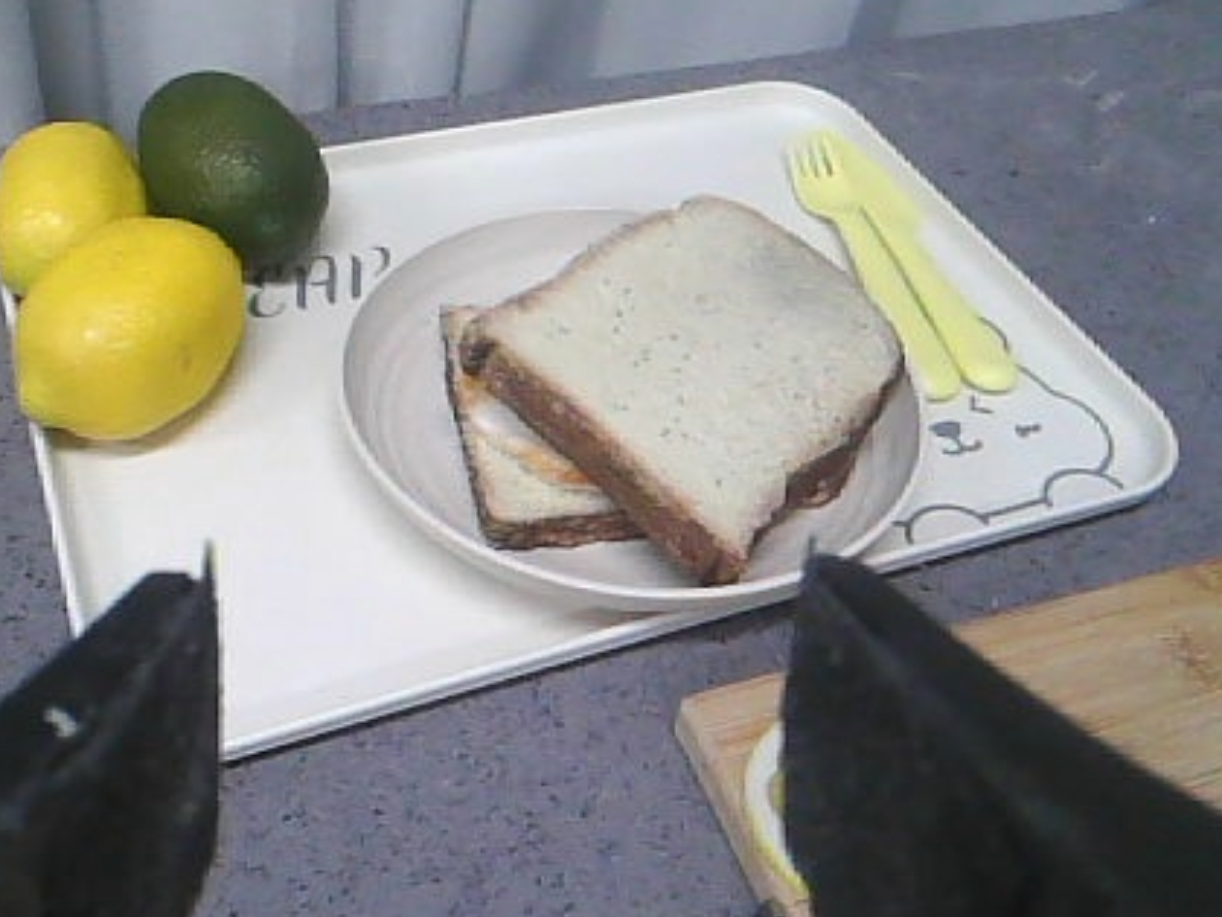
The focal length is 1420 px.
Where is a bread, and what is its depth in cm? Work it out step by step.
Position in the image: (705, 365)
Endpoints: (582, 252), (837, 490)
Apparent span = sqrt((837 - 582)^2 + (490 - 252)^2) = 349 px
Physical span: about 11.2 cm
Distance from the camera = focal length * physical span / apparent span = 1420 * 11.2 / 349 = 45.6 cm
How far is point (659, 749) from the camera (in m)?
0.407
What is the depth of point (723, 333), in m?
0.464
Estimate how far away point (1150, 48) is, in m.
0.743
